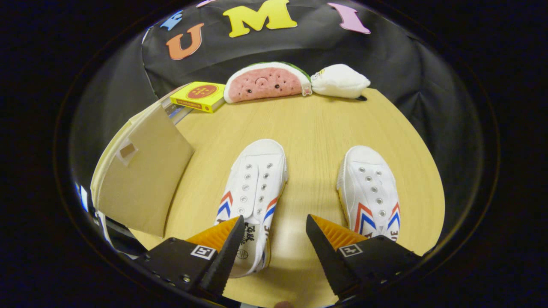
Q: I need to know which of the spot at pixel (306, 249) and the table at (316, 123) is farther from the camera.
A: It's the table at (316, 123).
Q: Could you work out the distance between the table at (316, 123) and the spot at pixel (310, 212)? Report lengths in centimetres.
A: Around 22.4 cm, point to point.
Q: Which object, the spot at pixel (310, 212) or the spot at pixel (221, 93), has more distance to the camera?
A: My answer is the spot at pixel (221, 93).
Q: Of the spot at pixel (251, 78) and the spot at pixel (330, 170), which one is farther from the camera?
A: I think the spot at pixel (251, 78).
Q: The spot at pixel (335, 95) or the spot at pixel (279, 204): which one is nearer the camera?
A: It looks like the spot at pixel (279, 204) is nearer.
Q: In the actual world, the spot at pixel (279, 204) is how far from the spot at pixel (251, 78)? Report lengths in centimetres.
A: Best guess: 40.4 cm.
